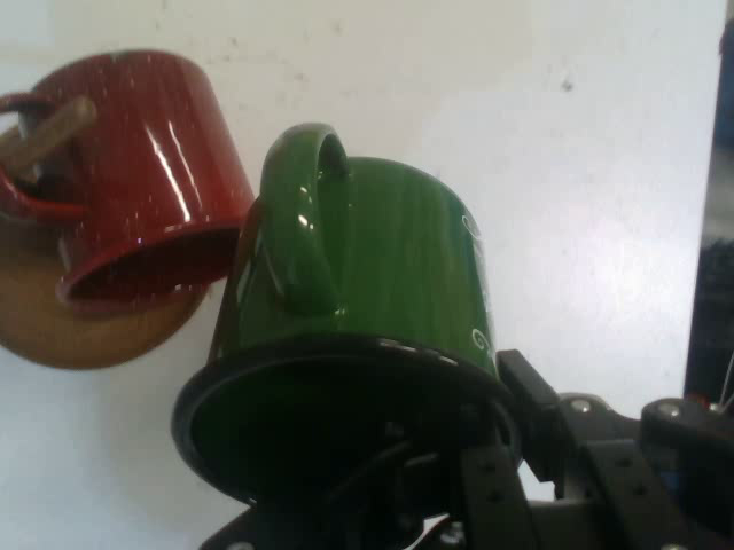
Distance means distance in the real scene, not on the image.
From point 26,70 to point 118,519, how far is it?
10.37 inches

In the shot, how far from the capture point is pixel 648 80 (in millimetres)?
403

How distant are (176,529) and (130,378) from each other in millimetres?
87

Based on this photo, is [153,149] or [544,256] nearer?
[153,149]

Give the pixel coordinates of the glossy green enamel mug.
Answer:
[354, 287]

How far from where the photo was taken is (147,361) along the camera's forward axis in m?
0.392

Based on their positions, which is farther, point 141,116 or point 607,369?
point 607,369

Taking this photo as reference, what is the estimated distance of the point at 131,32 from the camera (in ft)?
1.350

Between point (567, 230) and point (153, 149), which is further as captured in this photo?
point (567, 230)

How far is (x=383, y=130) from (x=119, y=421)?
0.223 meters

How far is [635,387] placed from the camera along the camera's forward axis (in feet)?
1.272

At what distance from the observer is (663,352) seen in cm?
38.9

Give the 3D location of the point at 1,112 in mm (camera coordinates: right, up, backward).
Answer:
(-141, 62, -269)

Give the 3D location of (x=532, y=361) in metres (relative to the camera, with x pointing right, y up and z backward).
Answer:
(0.092, -0.049, -0.387)

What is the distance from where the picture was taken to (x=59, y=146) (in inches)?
9.94

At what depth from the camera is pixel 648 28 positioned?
406mm

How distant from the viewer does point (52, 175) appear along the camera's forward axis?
288mm

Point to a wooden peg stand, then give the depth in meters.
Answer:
(70, 332), 0.382 meters

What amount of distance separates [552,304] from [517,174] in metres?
0.077
